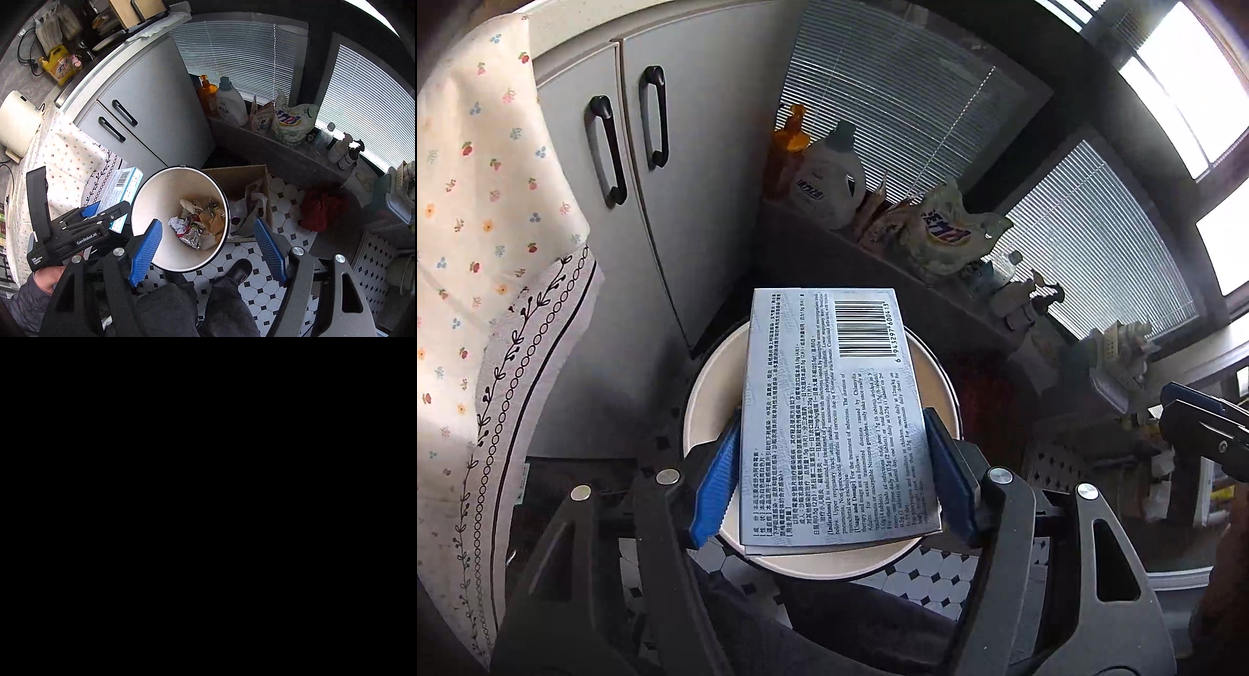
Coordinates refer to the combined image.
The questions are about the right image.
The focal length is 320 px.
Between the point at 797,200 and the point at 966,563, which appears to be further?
the point at 966,563

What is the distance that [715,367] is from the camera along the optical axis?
0.237 meters

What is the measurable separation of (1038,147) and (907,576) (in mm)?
1234

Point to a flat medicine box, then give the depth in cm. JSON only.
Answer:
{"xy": [835, 416], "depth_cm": 10.3}

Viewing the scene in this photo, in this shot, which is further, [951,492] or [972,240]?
[972,240]

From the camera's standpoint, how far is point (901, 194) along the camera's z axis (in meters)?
0.697

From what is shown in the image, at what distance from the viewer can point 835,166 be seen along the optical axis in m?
0.575

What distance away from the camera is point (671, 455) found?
76.2 centimetres

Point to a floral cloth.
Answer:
(479, 208)

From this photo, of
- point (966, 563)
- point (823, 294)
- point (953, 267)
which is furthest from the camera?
point (966, 563)

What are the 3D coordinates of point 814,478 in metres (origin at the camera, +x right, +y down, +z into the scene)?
(-0.006, 0.045, 0.091)

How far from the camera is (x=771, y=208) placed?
707 millimetres

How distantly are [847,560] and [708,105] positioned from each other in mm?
491

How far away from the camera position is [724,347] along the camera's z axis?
0.238 metres

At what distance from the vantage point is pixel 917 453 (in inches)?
3.86

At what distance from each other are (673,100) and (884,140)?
1.610ft

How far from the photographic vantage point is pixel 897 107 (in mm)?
516

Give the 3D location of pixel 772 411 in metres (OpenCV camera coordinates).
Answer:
(-0.020, 0.026, 0.103)

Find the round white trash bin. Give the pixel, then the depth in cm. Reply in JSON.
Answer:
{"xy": [938, 379], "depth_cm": 28.5}

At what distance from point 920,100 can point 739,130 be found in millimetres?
356
